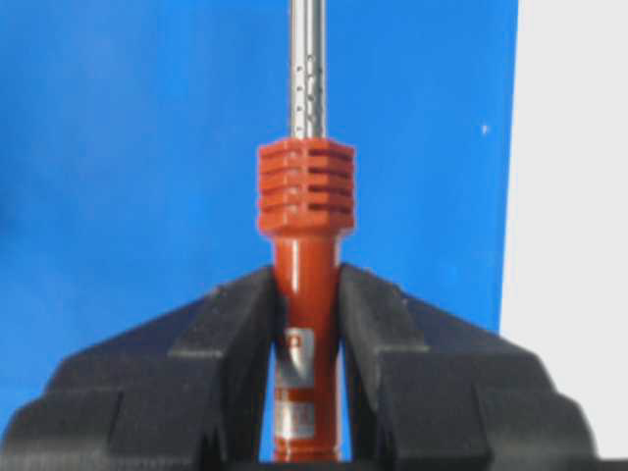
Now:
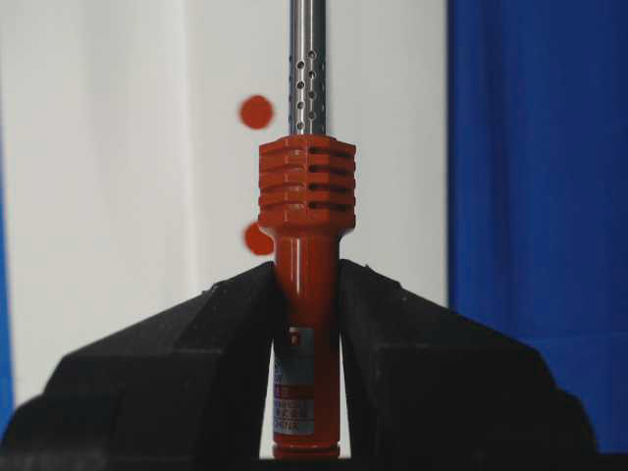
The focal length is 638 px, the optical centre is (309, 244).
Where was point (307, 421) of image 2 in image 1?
moved
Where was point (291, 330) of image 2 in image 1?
moved
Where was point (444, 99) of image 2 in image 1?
out of view
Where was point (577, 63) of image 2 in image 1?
out of view
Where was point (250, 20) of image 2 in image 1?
out of view
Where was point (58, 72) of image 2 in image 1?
[559, 104]
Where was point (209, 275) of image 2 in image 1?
out of view
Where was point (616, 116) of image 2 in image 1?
out of view
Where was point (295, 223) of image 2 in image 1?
moved
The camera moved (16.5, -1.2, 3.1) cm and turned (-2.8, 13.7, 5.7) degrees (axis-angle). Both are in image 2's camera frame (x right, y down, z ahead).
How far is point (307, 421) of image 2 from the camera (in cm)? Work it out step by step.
In image 1: it moved, so can't triangulate
Depth ≈ 14.4 cm
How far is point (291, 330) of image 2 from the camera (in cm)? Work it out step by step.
In image 1: it moved, so can't triangulate
Depth ≈ 14.6 cm
